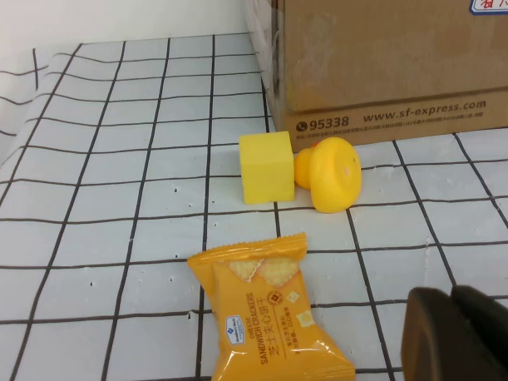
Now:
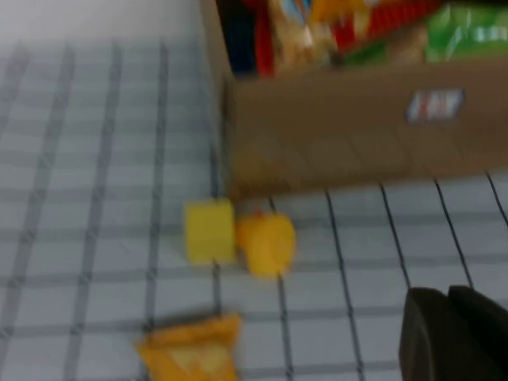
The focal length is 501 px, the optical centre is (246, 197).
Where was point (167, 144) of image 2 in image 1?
[220, 111]
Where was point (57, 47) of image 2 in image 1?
[114, 47]
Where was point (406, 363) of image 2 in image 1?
on the gripper
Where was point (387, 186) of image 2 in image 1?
[460, 134]
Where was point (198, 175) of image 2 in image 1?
[252, 133]
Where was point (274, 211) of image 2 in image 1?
hidden
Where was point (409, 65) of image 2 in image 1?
out of view
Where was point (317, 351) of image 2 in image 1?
[401, 280]
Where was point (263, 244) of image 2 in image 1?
[329, 165]
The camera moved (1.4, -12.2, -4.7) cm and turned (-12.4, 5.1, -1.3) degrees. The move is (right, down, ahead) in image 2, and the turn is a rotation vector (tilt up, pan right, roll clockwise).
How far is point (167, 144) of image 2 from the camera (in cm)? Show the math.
In image 1: (220, 111)
Lens distortion: small
Corrected for the turn = (220, 111) rotated by (12.4, -5.1, 1.3) degrees = (175, -9)
Parallax in y = -9 - 144 = -153 px
Pixels from centre = -9 - 197 = -206 px
Depth = (focal length * move down - pixels from centre * move ahead) / parallax = (501 * (-12.2) - (-206) * (-4.7)) / (-153) = (-6112.2 - 968.2) / (-153) = -7080.4 / (-153) = 46.3 cm
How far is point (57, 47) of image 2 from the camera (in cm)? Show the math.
In image 1: (114, 47)
Lens distortion: small
Corrected for the turn = (114, 47) rotated by (12.4, -5.1, 1.3) degrees = (54, -92)
Parallax in y = -92 - 47 = -139 px
Pixels from centre = -92 - 197 = -289 px
Depth = (focal length * move down - pixels from centre * move ahead) / parallax = (501 * (-12.2) - (-289) * (-4.7)) / (-139) = (-6112.2 - 1358.3) / (-139) = -7470.5 / (-139) = 53.7 cm
